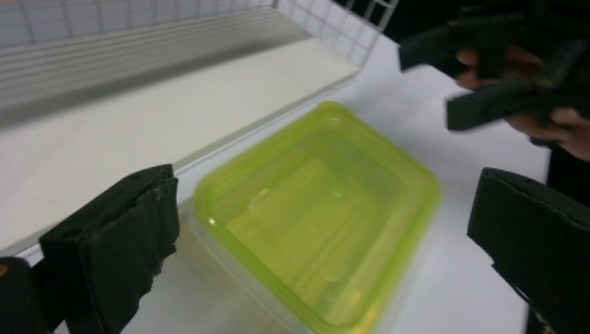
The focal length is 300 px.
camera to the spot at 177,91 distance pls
249 mm

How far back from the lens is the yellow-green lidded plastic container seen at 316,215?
229 mm

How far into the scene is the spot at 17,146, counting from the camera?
176 mm

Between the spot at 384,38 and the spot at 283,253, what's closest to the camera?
the spot at 283,253

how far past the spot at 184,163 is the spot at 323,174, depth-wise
45 mm

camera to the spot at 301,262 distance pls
200 mm

